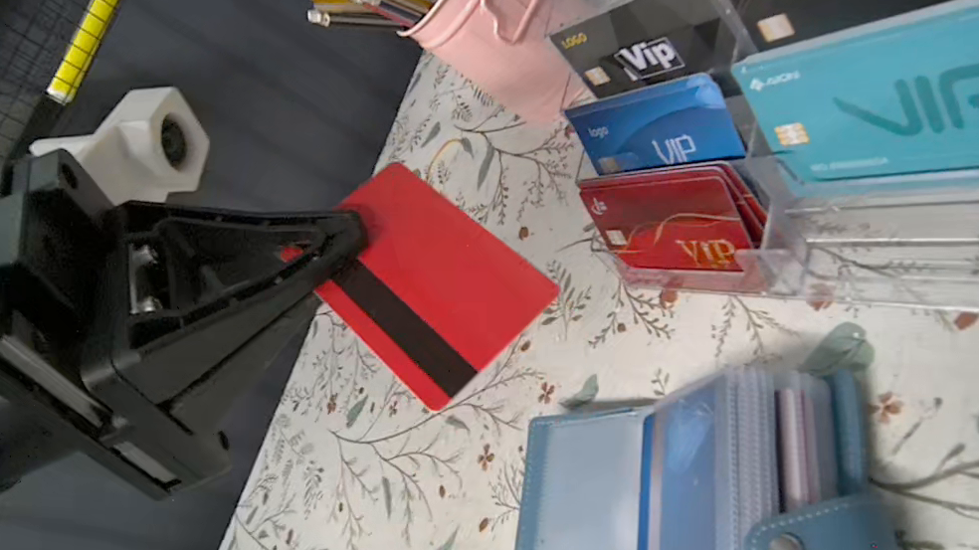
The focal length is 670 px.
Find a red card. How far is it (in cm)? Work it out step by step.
Location: (443, 286)
Edge pixels: (361, 339), (477, 223)
Size in the image = √((477 − 361)² + (339 − 223)²) = 164 px
Actual size ≈ 5.2 cm
Distance from the camera = focal length × actual size ÷ size in the image = 670 × 5.2 ÷ 164 = 21.2 cm
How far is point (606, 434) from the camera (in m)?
0.304
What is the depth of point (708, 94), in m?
0.254
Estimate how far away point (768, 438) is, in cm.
22.5
